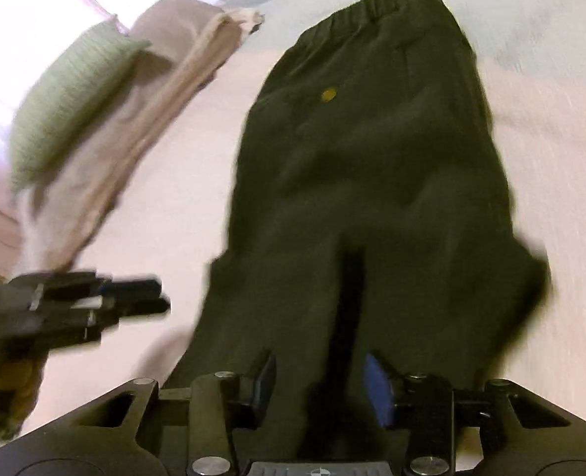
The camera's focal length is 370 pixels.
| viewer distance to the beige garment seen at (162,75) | 64 cm |
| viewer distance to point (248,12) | 67 cm |
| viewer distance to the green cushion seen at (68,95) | 57 cm |
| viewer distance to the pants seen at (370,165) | 25 cm |
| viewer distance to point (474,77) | 25 cm |
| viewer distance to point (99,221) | 65 cm |
